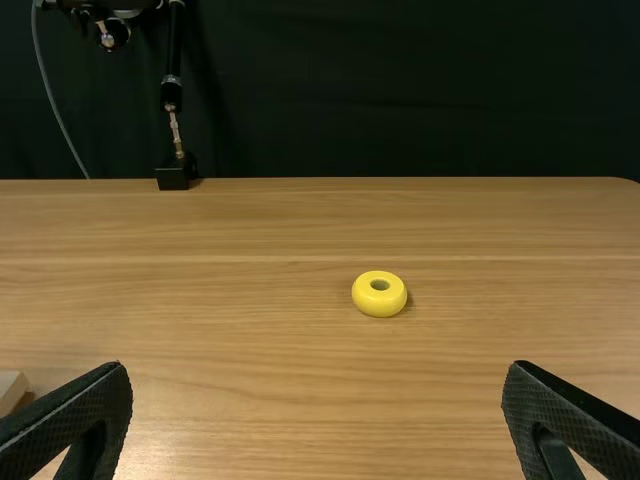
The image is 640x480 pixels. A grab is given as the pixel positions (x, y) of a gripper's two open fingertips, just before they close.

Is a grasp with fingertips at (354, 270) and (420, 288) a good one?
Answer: No

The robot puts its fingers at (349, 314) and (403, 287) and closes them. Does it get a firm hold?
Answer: Yes

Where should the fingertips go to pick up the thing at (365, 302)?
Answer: [[340, 295], [418, 304]]

